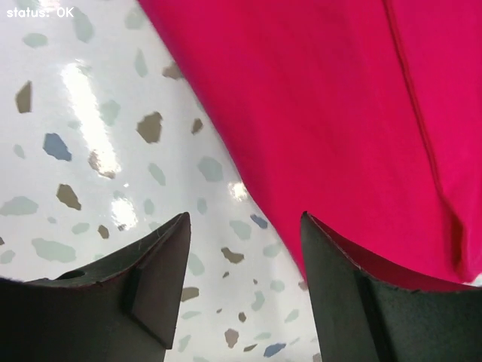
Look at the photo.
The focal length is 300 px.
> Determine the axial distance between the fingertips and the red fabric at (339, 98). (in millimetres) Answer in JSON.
{"estimate_mm": 91}
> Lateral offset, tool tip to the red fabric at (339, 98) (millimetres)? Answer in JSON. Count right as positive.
{"right_mm": 63}
